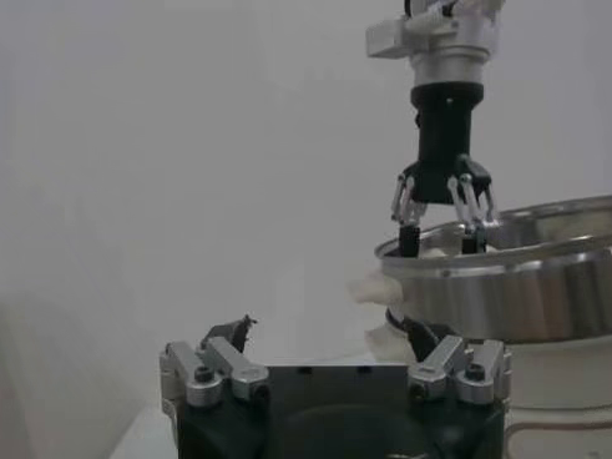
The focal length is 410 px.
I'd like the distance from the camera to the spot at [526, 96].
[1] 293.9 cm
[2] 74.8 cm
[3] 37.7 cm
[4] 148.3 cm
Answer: [2]
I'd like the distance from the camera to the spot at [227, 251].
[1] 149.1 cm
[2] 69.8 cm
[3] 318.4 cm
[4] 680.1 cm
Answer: [2]
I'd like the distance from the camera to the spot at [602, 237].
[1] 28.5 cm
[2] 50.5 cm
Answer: [1]
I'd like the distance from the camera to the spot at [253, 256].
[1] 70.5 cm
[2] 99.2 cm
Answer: [1]
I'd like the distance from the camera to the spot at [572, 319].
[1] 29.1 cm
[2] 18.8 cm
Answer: [1]
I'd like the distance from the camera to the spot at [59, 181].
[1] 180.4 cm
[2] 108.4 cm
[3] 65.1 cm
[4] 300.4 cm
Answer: [3]
